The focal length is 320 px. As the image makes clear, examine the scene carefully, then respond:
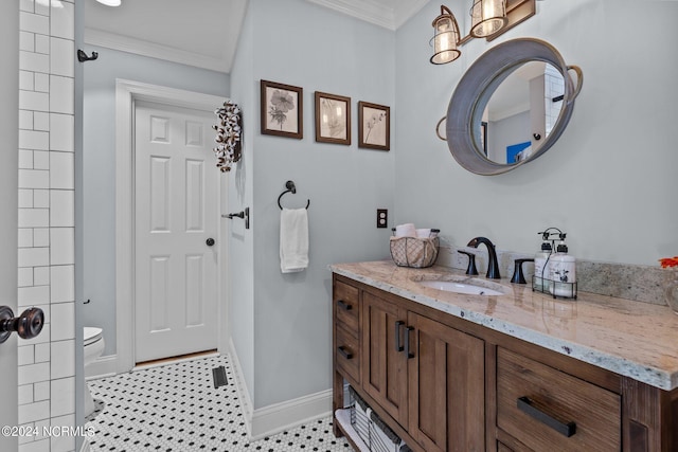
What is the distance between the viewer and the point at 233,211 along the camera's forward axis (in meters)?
2.41

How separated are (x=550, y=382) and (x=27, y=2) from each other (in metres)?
1.99

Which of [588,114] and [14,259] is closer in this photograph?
[14,259]

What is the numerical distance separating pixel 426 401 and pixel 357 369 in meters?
0.47

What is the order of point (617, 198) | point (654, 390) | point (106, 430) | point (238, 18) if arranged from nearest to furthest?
1. point (654, 390)
2. point (617, 198)
3. point (106, 430)
4. point (238, 18)

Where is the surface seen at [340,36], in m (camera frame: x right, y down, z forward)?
(0.01, -1.14, 1.91)

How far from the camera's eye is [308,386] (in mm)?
1839

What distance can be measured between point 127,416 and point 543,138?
8.39 feet

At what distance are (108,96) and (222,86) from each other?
828 millimetres

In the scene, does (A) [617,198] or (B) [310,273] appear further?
(B) [310,273]

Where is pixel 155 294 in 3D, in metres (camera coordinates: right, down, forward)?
(-1.48, 0.55, 2.54)

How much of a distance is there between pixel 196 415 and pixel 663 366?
2.09m

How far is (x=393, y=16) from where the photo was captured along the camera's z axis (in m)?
2.03

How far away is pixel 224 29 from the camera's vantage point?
7.27 feet

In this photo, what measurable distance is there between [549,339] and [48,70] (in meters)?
1.73

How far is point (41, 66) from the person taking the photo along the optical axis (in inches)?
43.8

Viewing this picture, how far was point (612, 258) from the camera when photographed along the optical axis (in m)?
1.06

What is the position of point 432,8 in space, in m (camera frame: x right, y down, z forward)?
(0.52, -1.21, 1.77)

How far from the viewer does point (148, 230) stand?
2.51m

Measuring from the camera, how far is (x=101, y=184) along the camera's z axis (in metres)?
2.30

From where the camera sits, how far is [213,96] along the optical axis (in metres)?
2.61

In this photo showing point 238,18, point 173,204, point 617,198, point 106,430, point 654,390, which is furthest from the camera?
point 173,204

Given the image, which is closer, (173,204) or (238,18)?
(238,18)
